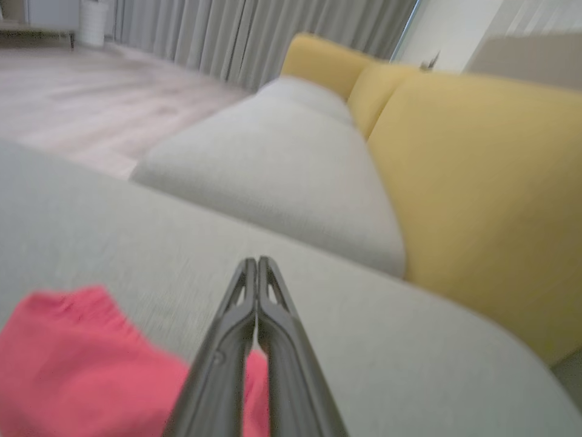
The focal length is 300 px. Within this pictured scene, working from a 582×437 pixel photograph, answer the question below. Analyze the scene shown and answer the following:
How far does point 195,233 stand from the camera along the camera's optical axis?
0.318m

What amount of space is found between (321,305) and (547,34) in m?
1.316

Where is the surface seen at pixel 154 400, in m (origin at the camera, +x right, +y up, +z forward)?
(-0.057, -0.076, 0.113)

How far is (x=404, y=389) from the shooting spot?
0.247m

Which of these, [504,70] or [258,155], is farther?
[504,70]

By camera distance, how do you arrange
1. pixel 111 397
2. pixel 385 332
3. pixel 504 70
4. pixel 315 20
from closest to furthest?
pixel 111 397 → pixel 385 332 → pixel 504 70 → pixel 315 20

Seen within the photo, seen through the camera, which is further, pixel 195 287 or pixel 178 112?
pixel 178 112

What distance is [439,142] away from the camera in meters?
0.776

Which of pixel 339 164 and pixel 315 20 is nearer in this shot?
pixel 339 164

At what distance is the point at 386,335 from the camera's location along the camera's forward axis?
0.980 feet

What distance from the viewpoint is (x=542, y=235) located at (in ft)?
1.542

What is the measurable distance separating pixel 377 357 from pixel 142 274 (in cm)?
21.7

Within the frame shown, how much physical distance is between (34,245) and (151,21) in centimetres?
376.7

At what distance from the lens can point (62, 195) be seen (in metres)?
0.284

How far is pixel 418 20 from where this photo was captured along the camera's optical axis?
8.688 feet

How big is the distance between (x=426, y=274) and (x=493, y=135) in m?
0.278

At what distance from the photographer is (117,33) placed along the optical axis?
3150mm

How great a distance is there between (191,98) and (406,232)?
82.03 inches

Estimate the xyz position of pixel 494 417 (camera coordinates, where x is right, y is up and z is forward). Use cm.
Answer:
(17.9, -17.5, 26.5)

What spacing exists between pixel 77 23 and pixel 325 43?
197.3cm

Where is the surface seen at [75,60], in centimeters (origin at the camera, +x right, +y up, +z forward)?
(-157.8, 117.2, 207.7)

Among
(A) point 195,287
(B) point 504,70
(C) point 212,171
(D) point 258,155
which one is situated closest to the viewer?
(A) point 195,287

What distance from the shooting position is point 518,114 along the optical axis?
1.871ft
